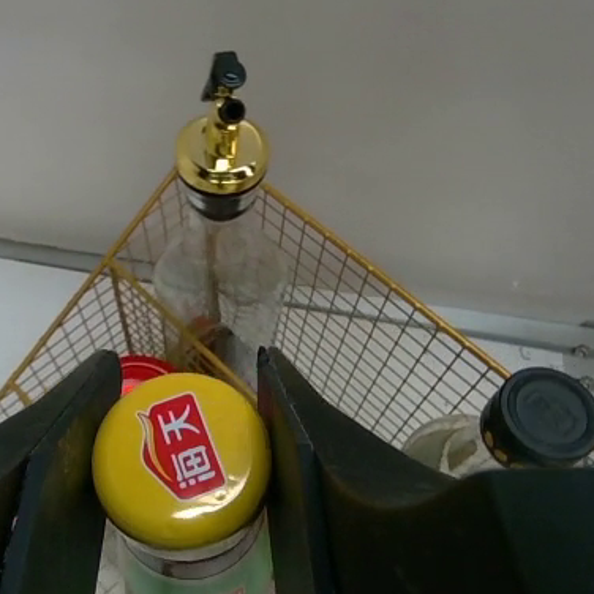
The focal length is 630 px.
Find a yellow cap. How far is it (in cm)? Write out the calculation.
Location: (182, 463)
Edges: (181, 373), (181, 548)
Span in the image = 548 - 373 = 175 px
True span: about 3.0 cm
Depth = focal length * true span / span in the image = 630 * 3.0 / 175 = 10.8 cm
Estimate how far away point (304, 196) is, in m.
0.47
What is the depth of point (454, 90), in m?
0.37
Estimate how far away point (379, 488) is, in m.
0.07
